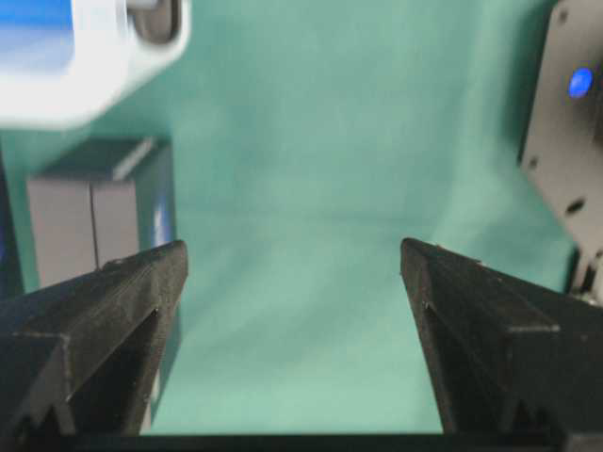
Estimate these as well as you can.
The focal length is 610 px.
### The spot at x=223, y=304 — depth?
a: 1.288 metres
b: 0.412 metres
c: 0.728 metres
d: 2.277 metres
b

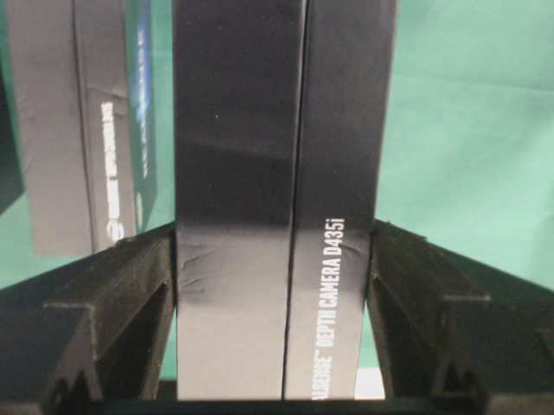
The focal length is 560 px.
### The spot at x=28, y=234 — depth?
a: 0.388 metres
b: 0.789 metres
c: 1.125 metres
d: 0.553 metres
a

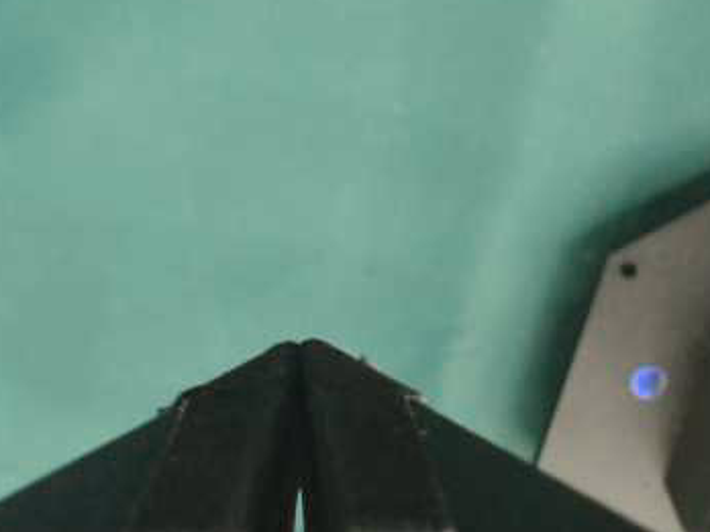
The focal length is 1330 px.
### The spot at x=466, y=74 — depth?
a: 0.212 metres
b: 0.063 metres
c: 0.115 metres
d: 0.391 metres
d

